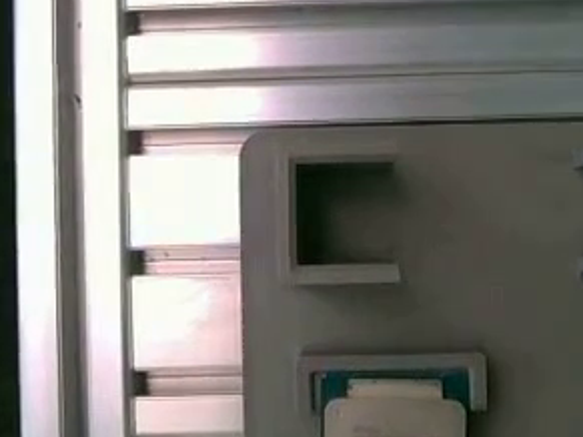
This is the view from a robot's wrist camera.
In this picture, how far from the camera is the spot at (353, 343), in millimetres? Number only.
255
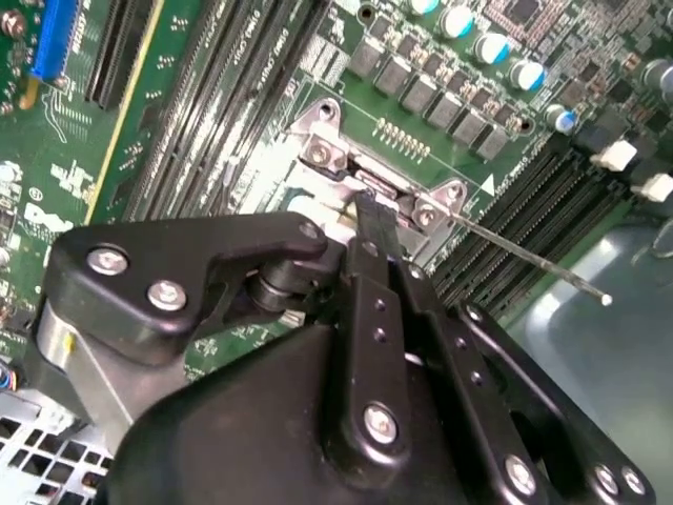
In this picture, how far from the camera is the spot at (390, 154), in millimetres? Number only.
151
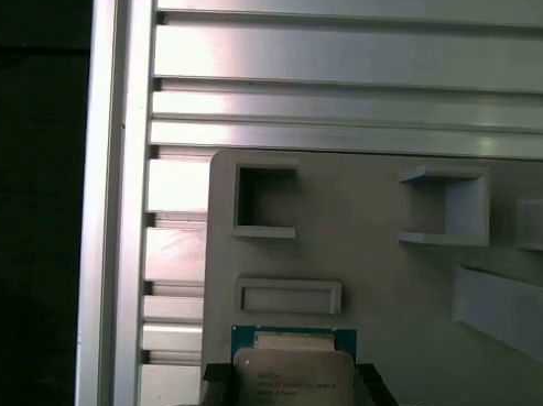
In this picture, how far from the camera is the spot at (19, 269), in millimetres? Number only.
1052
